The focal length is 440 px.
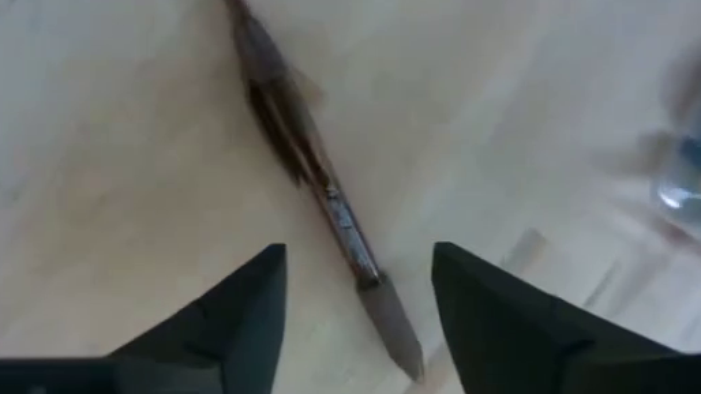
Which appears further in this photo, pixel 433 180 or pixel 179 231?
pixel 433 180

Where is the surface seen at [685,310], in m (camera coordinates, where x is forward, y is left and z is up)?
(0.198, -0.144, -0.049)

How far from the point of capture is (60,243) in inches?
4.71

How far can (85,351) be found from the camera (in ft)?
0.415

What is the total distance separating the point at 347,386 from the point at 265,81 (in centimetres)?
10.6

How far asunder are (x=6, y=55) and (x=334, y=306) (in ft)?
0.386

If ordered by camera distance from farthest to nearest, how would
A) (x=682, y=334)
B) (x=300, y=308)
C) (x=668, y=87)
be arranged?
(x=682, y=334) > (x=668, y=87) > (x=300, y=308)

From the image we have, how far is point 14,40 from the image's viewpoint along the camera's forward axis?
108 millimetres

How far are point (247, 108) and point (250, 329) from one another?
0.077 meters

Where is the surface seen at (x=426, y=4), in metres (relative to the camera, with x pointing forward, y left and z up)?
(0.140, -0.024, 0.060)

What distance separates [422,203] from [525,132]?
0.149 feet

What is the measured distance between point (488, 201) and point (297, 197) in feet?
0.223

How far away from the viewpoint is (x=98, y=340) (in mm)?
127

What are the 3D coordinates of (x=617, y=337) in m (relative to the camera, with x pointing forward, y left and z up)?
(0.065, -0.038, -0.020)

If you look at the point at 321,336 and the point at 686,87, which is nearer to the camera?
the point at 321,336

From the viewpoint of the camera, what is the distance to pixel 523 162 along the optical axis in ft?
0.525

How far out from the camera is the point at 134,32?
0.381 feet

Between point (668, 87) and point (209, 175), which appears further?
point (668, 87)

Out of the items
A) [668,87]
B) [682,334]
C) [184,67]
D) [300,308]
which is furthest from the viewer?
[682,334]

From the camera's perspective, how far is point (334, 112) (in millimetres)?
137

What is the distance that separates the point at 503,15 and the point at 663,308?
0.467 ft

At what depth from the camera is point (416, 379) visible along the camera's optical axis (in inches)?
6.41

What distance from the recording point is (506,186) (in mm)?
160
